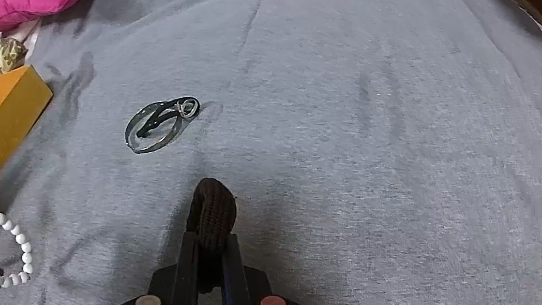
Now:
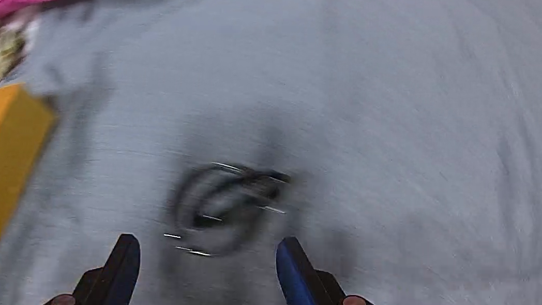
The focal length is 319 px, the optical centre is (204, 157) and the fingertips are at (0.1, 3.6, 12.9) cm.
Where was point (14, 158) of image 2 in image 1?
[19, 116]
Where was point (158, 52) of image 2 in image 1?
[129, 50]
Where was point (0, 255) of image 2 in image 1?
[1, 178]
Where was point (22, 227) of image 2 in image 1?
[21, 158]
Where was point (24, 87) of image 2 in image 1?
[32, 68]
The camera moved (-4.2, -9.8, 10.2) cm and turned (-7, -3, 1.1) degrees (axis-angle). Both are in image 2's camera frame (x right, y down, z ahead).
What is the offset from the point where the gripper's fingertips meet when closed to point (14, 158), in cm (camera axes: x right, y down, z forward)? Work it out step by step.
In image 1: (19, 116)
Lens distortion: too large to triangulate
Estimated depth ~ 27.4 cm
Right of the camera ~ -18.8 cm
Down from the camera ~ 0.0 cm
From the fingertips = (right, down, depth) - fingertips = (-18.8, 0.0, 27.4) - (0.1, 3.6, 12.9) = (-18.9, -3.6, 14.5) cm
Would closing now pinch that exact spot? no
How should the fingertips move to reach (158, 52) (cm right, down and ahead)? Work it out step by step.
In image 1: (129, 50)
Lens distortion: too large to triangulate
Estimated depth ~ 32.7 cm
Right of the camera ~ -5.0 cm
Down from the camera ~ -11.4 cm
From the fingertips = (right, down, depth) - fingertips = (-5.0, -11.4, 32.7) - (0.1, 3.6, 12.9) = (-5.1, -15.0, 19.8) cm
Would closing now pinch that exact spot? no
